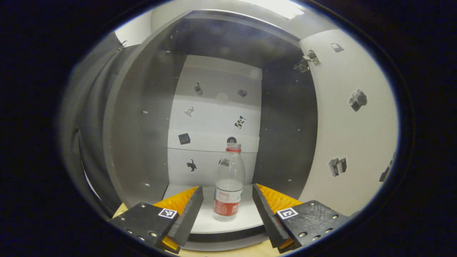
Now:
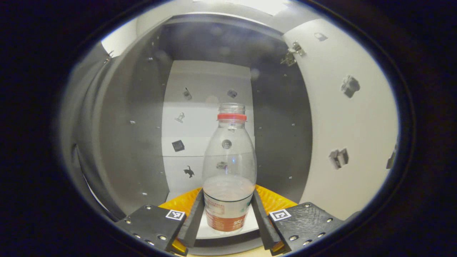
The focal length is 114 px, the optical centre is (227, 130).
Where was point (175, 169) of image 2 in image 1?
[178, 161]
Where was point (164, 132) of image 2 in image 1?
[171, 124]
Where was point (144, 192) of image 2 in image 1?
[147, 183]
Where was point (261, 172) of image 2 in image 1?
[261, 172]
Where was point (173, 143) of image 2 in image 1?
[180, 136]
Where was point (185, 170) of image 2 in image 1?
[187, 164]
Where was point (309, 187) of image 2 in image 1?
[307, 189]
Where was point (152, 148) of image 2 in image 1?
[159, 139]
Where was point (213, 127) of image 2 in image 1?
[220, 125]
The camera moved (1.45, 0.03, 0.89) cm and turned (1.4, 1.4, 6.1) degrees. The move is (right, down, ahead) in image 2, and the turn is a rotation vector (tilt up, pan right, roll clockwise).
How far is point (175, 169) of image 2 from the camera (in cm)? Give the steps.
In image 1: (178, 161)
Lens distortion: too large to triangulate
Estimated depth ≈ 37.3 cm
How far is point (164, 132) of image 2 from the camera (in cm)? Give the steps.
In image 1: (171, 124)
Lens distortion: too large to triangulate
Estimated depth ≈ 37.1 cm
